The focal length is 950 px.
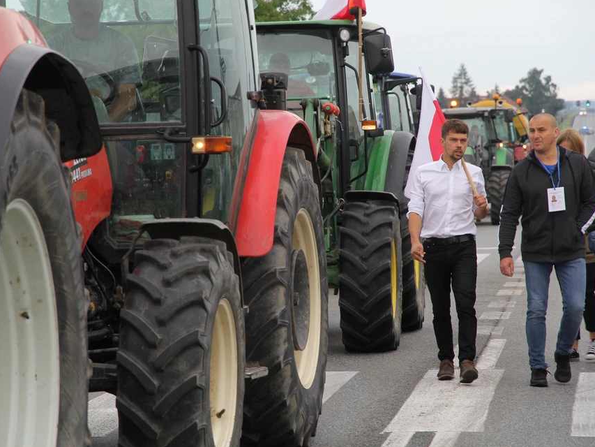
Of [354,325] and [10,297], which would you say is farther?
[354,325]

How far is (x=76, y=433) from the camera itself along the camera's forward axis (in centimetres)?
285

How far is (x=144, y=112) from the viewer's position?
4.24 metres

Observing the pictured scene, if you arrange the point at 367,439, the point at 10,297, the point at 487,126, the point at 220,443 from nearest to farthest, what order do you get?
the point at 10,297, the point at 220,443, the point at 367,439, the point at 487,126

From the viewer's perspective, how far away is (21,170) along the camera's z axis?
2.57 metres

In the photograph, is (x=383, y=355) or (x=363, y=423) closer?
(x=363, y=423)

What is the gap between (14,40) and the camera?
2647 mm

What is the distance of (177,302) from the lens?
3.60 m

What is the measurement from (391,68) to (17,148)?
19.9 feet

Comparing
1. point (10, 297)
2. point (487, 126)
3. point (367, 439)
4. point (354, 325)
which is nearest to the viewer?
point (10, 297)

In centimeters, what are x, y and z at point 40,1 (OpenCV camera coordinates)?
(-115, -99, 428)

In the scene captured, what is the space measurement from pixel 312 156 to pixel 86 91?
293 cm

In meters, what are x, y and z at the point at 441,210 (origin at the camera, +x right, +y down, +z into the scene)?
(1.04, -0.09, 6.90)

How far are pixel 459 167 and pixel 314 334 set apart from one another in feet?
6.72

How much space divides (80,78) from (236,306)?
4.53 ft

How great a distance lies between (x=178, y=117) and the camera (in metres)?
4.24

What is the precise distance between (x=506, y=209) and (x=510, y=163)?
2050 centimetres

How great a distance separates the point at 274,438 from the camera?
15.8ft

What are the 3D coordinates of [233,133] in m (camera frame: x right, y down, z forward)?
(-0.32, -0.45, 4.74)

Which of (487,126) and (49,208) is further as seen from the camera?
(487,126)

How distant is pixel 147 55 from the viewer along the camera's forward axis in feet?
13.9

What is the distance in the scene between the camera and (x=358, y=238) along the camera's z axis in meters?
7.70

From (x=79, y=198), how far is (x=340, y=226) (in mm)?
4378
